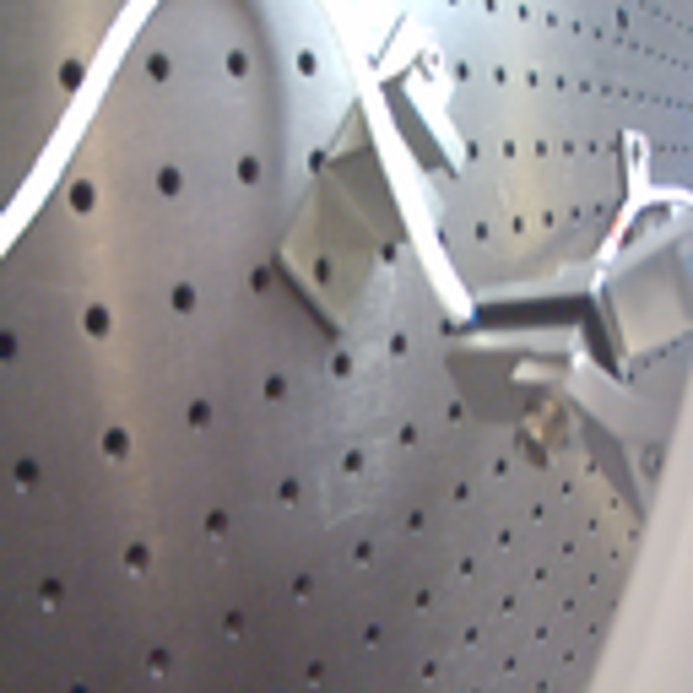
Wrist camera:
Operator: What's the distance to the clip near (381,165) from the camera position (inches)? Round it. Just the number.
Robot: 6
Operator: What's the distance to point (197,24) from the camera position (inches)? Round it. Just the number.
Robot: 6
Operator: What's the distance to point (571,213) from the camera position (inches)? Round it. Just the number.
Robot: 10
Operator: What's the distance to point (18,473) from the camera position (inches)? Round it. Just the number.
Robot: 5
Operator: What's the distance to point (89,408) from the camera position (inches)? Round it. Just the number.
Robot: 5
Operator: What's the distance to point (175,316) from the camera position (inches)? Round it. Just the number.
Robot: 6
